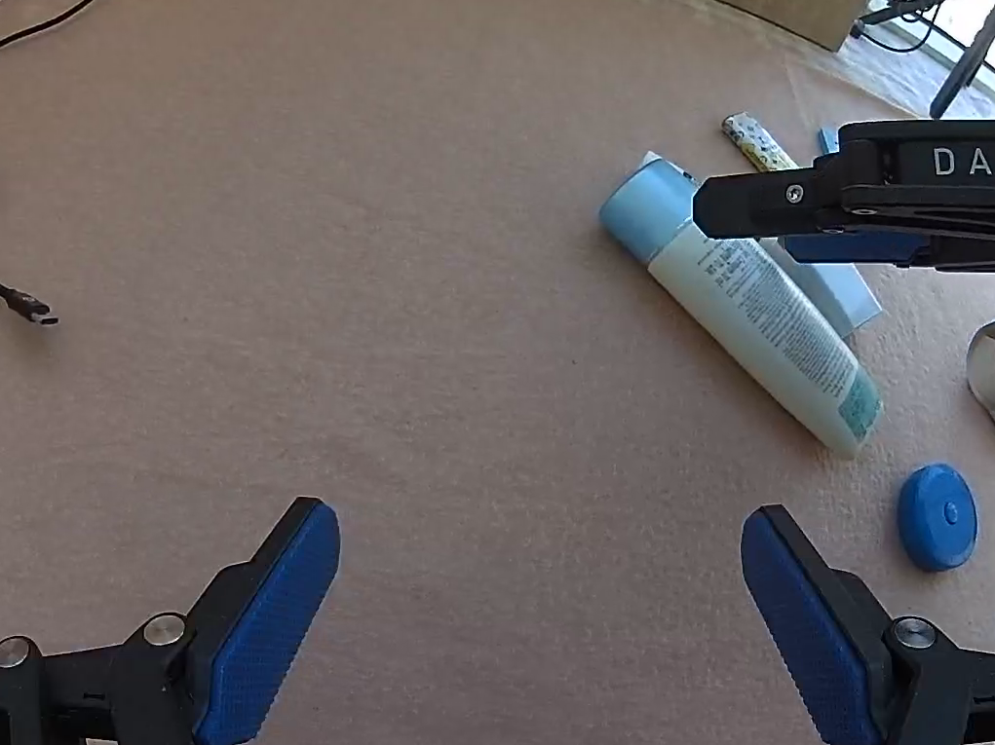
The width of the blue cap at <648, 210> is 1 inch.
